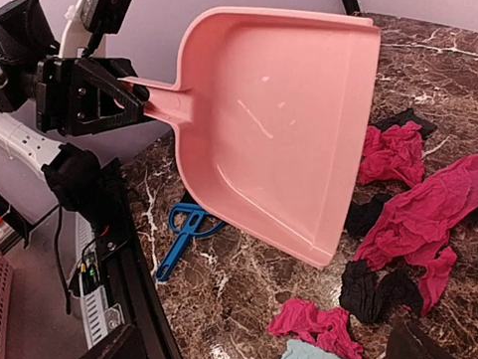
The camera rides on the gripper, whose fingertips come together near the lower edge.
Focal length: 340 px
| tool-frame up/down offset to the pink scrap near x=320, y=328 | It's 7 inches down in the gripper's frame. |
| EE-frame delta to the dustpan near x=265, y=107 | Right 0 inches, up 1 inch, forward 6 inches. |
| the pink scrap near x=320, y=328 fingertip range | 9 inches. |
